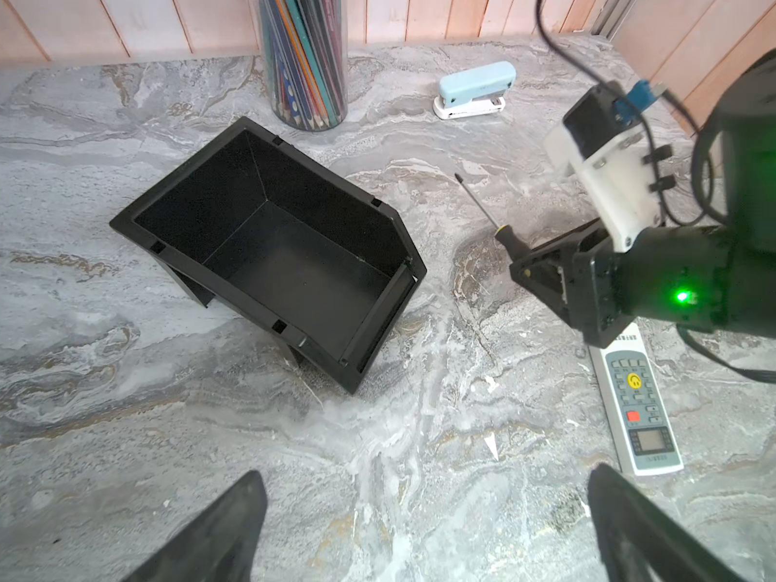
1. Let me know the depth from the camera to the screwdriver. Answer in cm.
roughly 30.0 centimeters
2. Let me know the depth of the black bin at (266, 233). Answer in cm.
roughly 30.7 centimeters
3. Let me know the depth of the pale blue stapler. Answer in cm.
roughly 40.2 centimeters
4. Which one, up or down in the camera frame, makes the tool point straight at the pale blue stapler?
up
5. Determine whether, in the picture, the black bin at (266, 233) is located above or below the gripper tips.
above
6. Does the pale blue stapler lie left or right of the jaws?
right
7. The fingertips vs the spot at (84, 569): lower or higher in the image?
higher
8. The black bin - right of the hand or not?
no
